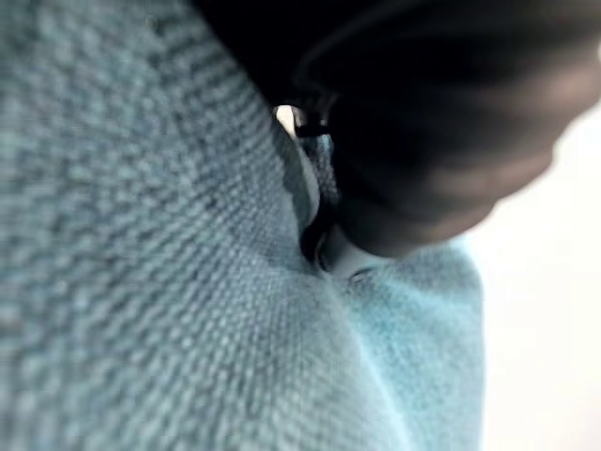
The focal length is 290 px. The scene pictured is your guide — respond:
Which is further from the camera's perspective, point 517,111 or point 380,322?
point 380,322

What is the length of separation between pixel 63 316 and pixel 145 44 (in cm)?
4.7

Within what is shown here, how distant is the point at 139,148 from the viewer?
0.053 meters

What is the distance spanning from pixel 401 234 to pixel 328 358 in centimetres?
4.0

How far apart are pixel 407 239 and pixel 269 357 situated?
0.046 m

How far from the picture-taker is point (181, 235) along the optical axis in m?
0.057

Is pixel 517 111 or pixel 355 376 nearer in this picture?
pixel 517 111

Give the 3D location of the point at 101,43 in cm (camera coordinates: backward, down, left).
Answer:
(-4.7, -3.2, 3.3)

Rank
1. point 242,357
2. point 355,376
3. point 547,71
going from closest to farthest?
point 547,71 < point 242,357 < point 355,376

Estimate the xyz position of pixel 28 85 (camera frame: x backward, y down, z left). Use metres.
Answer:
(-0.040, -0.022, 0.039)

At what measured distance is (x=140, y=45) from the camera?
0.168 ft

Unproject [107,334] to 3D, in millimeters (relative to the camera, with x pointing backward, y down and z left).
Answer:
(-44, 14, 30)

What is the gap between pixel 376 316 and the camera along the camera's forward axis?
0.329 feet

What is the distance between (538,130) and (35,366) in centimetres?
8.2

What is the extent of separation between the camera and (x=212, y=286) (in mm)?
61

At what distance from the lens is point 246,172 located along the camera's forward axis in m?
0.071

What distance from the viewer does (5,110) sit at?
38 mm

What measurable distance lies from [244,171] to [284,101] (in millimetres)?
22

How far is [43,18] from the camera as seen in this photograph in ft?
0.131

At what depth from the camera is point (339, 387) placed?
83 mm

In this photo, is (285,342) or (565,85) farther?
(285,342)

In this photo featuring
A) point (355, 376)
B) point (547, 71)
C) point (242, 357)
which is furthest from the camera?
point (355, 376)

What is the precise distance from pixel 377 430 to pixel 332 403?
0.022 m
